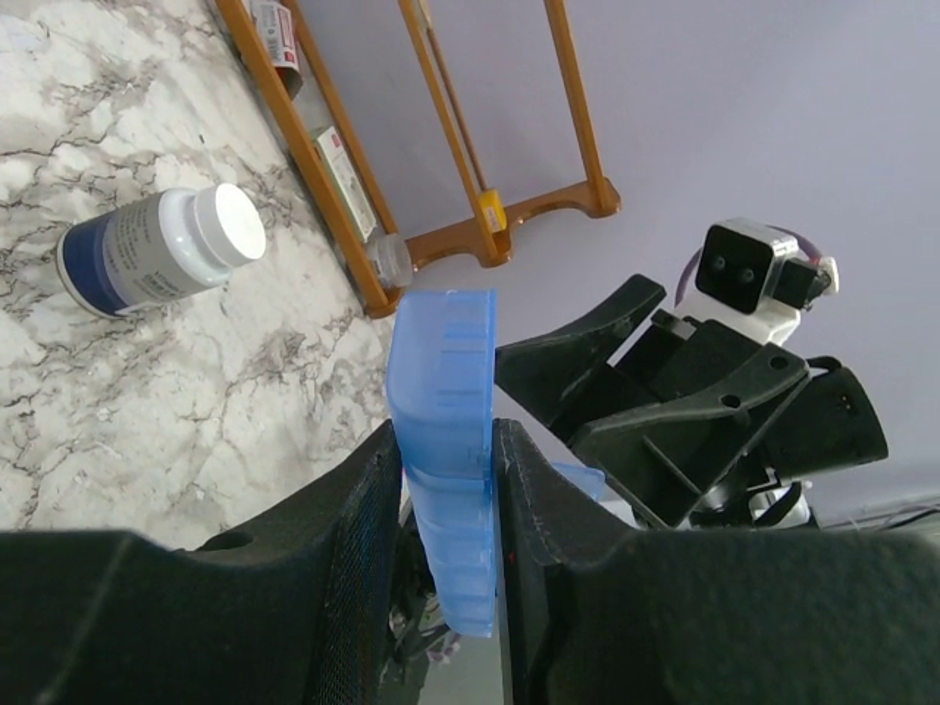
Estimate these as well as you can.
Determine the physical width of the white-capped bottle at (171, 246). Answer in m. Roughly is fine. Approximately 0.05 m.
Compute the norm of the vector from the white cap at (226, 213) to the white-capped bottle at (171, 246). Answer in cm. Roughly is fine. Roughly 3 cm.
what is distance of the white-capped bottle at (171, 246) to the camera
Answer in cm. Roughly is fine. Somewhere near 26 cm.
